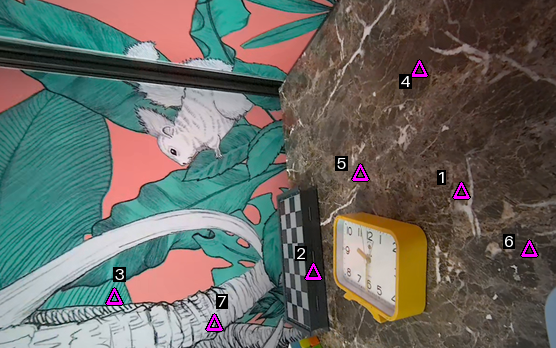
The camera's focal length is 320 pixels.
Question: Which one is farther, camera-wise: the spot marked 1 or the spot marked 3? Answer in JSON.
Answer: {"result": "spot marked 3"}

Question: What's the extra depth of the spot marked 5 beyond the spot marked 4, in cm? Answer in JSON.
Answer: {"result_cm": 11.4}

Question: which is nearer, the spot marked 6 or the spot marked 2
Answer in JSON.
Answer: {"result": "spot marked 6"}

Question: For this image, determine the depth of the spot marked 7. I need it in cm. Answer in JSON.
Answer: {"result_cm": 67.0}

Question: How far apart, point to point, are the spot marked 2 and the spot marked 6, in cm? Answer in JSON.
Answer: {"result_cm": 38.0}

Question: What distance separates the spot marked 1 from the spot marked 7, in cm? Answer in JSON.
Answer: {"result_cm": 55.6}

